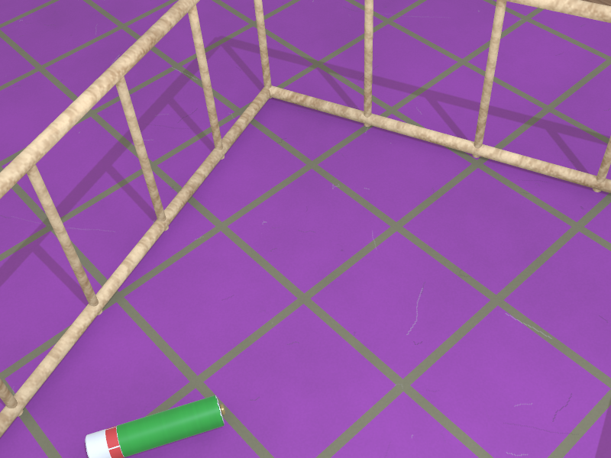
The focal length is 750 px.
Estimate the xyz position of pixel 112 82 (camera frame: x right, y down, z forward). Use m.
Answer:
(-0.063, -0.048, 0.246)

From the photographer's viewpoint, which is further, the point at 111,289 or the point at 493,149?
the point at 493,149

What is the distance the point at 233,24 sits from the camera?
0.405 meters

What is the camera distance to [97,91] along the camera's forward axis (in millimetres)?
241

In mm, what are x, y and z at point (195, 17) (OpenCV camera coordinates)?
(-41, -80, 281)

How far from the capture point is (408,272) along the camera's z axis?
29.0cm

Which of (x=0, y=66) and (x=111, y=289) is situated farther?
(x=0, y=66)

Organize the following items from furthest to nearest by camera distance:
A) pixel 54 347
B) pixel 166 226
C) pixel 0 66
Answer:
pixel 0 66, pixel 166 226, pixel 54 347

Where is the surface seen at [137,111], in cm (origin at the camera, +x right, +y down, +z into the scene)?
(-8.1, -5.7, 36.2)

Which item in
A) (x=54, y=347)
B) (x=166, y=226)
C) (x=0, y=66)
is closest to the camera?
(x=54, y=347)

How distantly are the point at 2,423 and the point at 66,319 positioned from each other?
1.83 inches

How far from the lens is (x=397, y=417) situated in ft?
0.822

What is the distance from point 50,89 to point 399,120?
0.176 meters

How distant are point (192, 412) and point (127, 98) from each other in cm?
10.9

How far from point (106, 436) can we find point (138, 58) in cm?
12.6

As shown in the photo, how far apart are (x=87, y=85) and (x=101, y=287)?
13.6 centimetres

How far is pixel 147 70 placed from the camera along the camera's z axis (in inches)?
15.05

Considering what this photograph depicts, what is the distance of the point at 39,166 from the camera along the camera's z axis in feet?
1.116

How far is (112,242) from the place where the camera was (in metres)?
0.308

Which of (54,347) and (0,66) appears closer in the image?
(54,347)

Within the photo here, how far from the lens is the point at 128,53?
0.252 m

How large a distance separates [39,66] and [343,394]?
0.246 m

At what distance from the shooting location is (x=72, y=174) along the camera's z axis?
1.100 feet
